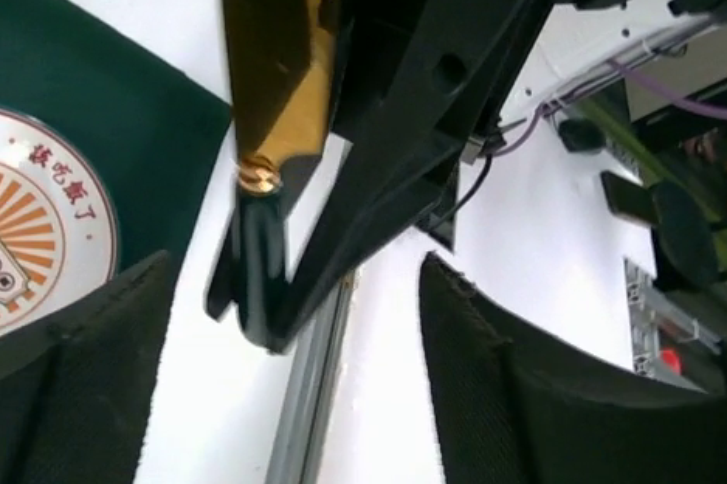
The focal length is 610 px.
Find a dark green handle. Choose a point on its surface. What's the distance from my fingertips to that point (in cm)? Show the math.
Where the fingertips would meet: at (291, 263), depth: about 14.9 cm
Dark green handle: at (248, 286), depth: about 14.7 cm
Forward = object depth - fingertip depth = 14.7 - 14.9 = -0.2 cm
Right of the fingertips: about -1.0 cm
Down from the fingertips: about 0.5 cm
Straight-line distance = sqrt(forward^2 + right^2 + down^2) = sqrt((-0.2)^2 + (-1.0)^2 + 0.5^2) = 1.1 cm
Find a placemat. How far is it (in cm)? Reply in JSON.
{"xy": [8, 42], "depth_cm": 47.8}
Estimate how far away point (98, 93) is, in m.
0.51
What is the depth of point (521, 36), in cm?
17.3
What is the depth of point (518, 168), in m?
0.88
